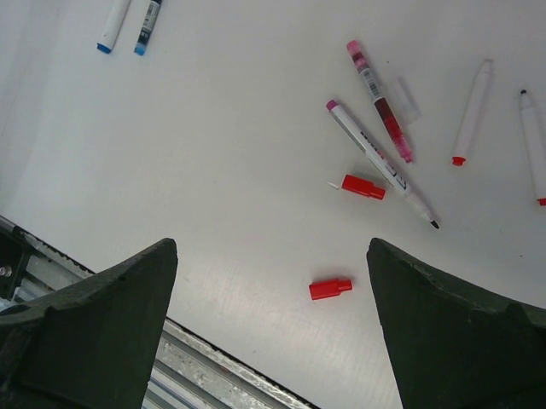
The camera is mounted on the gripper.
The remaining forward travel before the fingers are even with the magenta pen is 15.5 cm.
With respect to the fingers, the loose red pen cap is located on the right.
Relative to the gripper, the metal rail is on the left.
